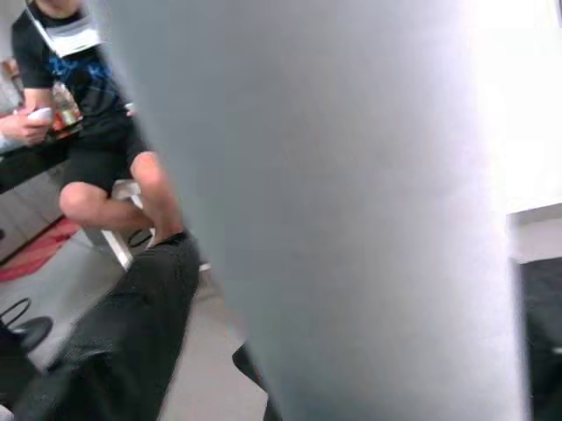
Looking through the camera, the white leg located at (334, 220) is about 1.6 inches away.
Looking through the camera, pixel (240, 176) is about 1.7 inches away.
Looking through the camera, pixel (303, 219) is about 1.7 inches away.
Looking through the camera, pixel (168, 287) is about 2.9 inches away.
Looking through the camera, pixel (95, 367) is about 2.3 inches away.
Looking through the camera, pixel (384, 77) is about 1.6 inches away.
